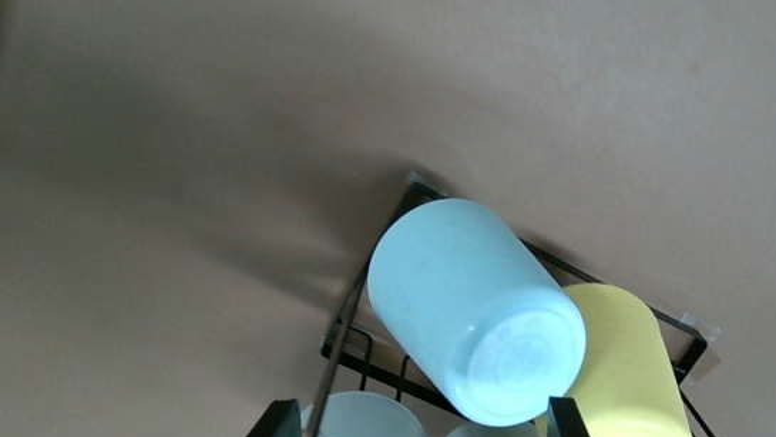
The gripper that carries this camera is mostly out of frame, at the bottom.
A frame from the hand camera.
The lateral and vertical move bringing the gripper in line with the light blue cup at [476, 311] is 1.6 cm right and 2.3 cm up.
The approach depth from the fingertips to the yellow cup at [624, 390] is about 5.4 cm.
In the left-right direction, the yellow cup at [624, 390] is displaced from the claw by 7.6 cm right.
